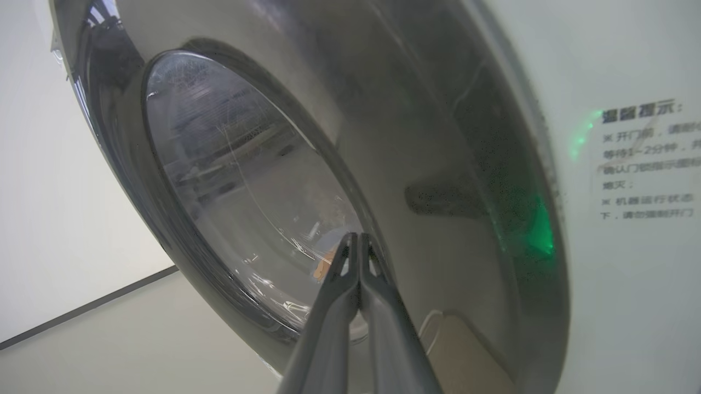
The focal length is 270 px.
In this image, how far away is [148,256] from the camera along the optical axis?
118.1 cm
